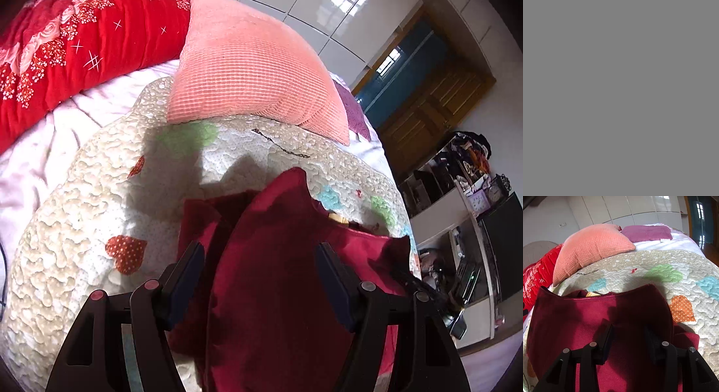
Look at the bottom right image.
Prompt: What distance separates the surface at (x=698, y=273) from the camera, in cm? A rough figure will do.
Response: About 17 cm.

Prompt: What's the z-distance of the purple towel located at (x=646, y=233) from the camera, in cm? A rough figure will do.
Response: About 45 cm.

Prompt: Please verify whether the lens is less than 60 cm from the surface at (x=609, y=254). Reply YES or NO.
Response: YES.

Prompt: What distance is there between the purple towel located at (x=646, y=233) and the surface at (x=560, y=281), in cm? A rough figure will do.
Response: About 52 cm.

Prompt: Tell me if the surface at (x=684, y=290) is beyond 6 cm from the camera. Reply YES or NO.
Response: YES.

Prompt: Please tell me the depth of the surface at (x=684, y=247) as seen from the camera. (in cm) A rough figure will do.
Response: About 28 cm.

